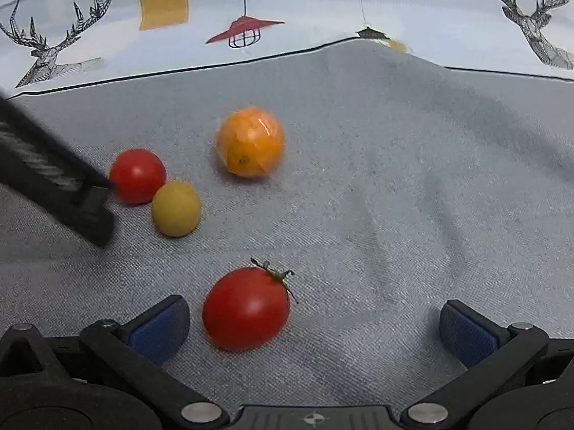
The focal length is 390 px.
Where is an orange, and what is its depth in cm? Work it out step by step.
Position in the image: (250, 142)
Endpoints: (250, 106), (250, 178)
Size in the image = 178 - 106 = 72 px
Actual size ≈ 3.8 cm
Depth = focal length · actual size / size in the image = 390 · 3.8 / 72 = 20.6 cm
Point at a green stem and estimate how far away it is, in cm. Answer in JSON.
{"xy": [280, 275], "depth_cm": 13.8}
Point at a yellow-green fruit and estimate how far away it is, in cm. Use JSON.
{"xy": [176, 209], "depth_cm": 16.7}
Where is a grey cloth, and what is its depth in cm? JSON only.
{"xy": [422, 201], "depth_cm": 19.1}
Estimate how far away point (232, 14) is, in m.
0.386
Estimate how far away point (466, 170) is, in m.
0.210
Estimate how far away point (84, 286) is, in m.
0.149
